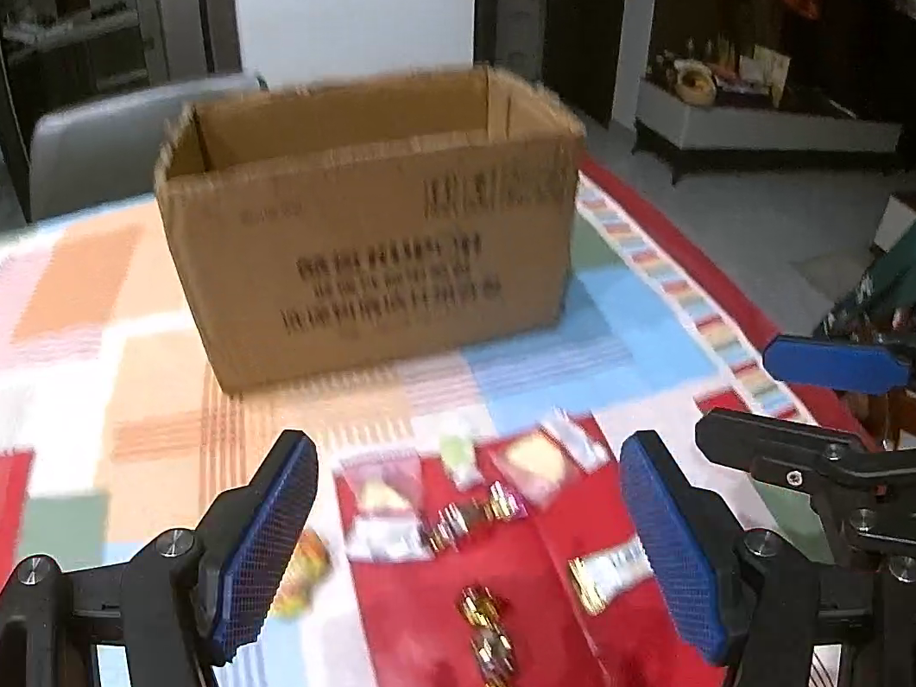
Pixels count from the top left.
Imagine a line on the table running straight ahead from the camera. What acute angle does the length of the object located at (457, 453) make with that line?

9 deg

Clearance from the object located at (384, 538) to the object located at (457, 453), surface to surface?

30 millimeters

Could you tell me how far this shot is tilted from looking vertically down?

46 deg

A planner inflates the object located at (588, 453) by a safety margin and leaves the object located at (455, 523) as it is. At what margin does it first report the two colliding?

45 millimeters

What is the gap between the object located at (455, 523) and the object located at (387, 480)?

11 millimeters

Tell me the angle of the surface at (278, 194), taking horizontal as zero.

89 deg

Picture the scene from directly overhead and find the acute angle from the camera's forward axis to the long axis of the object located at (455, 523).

64 deg

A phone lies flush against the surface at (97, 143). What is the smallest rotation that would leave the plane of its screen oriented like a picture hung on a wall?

31 deg

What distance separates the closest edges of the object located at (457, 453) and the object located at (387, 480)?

13 millimeters

